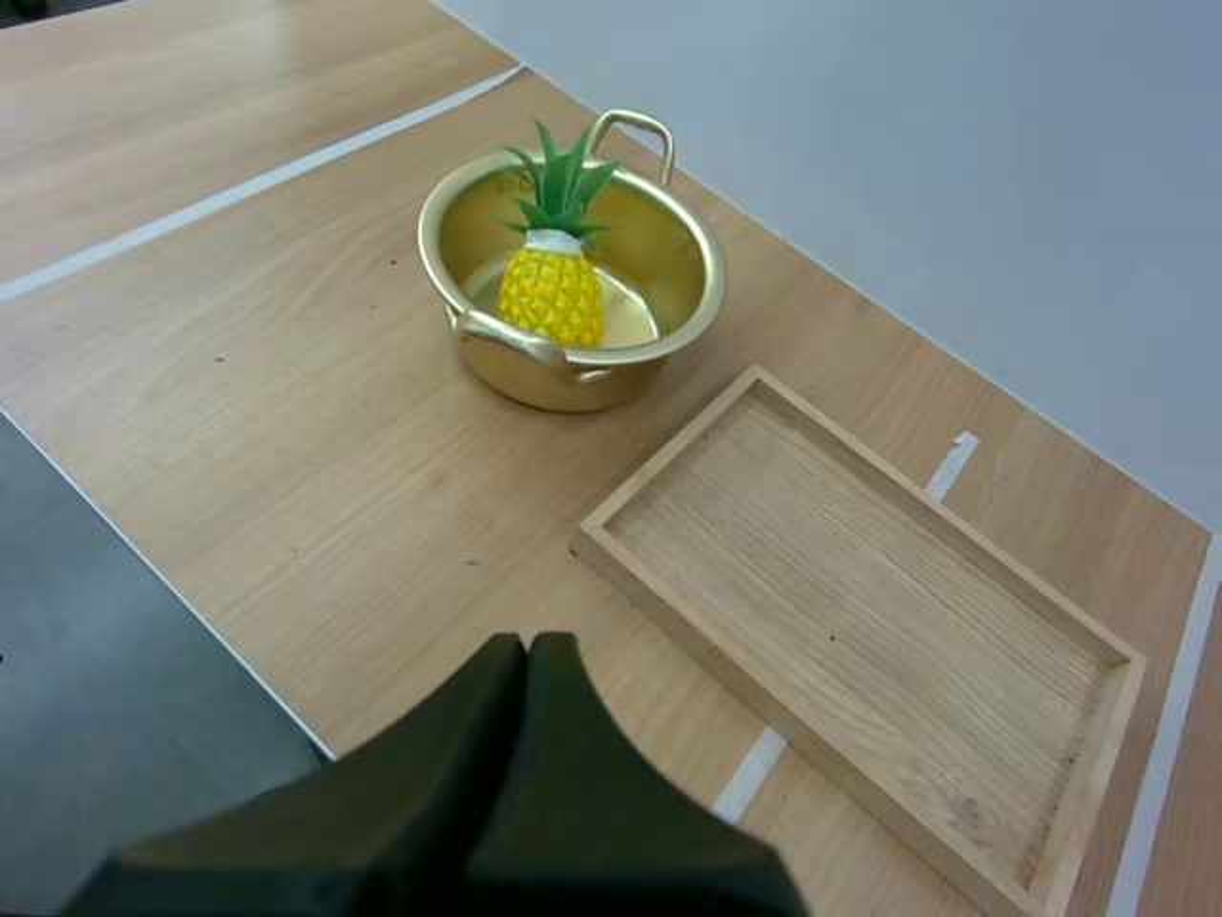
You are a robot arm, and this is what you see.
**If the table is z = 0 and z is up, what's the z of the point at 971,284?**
around 5.1 cm

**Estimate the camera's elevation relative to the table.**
around 33.2 cm

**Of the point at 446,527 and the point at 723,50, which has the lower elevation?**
the point at 446,527

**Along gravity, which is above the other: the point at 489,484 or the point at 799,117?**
the point at 799,117

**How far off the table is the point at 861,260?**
around 2.0 cm

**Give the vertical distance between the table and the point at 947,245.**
around 6.4 cm

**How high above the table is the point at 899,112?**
around 12.0 cm

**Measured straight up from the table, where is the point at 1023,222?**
around 10.3 cm

